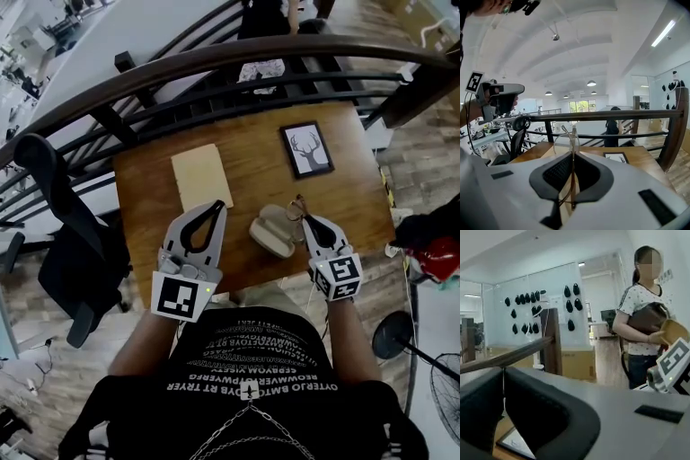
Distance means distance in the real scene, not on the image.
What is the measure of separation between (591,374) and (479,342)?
361.5 cm

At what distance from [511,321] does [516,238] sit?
2615mm

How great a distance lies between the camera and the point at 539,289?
10.660 feet

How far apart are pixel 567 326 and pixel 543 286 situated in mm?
1052

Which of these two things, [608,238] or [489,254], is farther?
[608,238]

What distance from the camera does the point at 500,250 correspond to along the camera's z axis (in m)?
1.438

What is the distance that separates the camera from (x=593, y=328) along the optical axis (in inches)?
264.92

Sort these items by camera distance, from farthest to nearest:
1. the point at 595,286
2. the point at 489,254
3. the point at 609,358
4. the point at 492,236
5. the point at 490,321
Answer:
the point at 595,286 > the point at 609,358 > the point at 490,321 > the point at 489,254 > the point at 492,236

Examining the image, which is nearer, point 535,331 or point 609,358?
point 535,331

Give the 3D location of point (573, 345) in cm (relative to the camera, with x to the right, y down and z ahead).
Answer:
(-3.0, 1.0, 336.1)

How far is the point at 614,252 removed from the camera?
282.7 centimetres

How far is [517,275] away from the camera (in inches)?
128.73

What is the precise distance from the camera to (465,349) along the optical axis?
1749mm

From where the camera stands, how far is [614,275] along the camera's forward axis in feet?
19.675

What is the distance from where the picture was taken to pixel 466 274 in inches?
96.50

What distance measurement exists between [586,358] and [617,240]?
94.33 inches

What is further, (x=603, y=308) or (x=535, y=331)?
(x=603, y=308)

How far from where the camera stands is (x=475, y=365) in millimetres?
530

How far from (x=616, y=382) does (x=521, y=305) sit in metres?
2.610

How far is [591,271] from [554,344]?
5016 millimetres

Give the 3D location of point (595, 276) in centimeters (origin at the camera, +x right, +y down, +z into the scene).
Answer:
(103.2, -274.3, 609.1)

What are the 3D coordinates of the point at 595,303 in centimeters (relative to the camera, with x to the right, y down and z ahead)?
(92.6, -165.7, 638.8)

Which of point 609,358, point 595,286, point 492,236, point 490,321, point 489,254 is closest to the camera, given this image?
point 492,236
